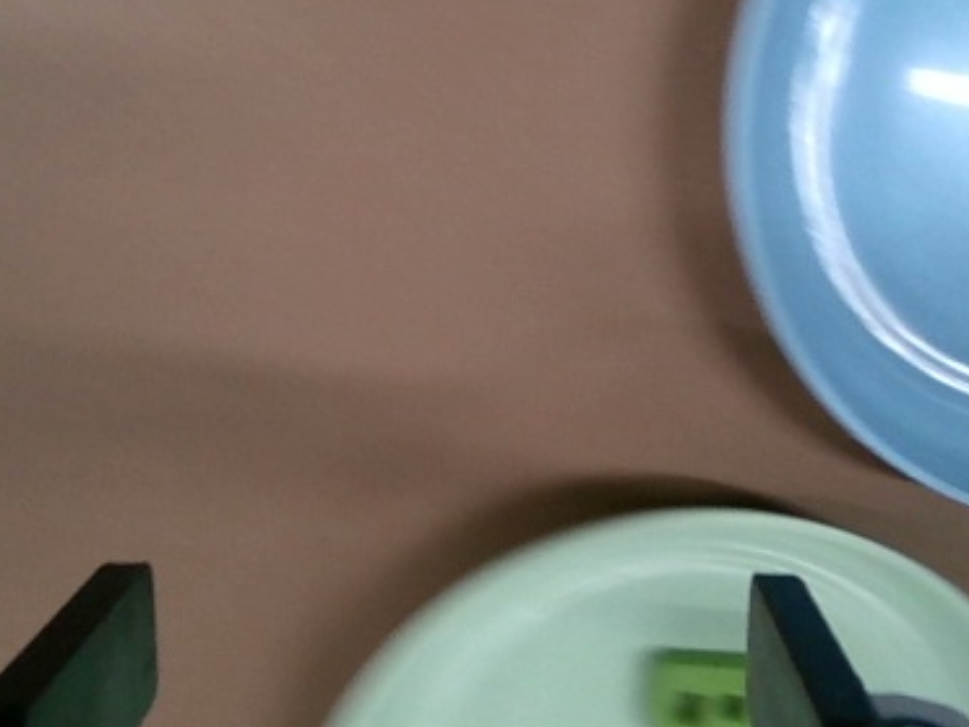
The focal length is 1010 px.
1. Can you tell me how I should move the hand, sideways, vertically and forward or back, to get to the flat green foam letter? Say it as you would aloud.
Six centimetres right, six centimetres down, eight centimetres forward.
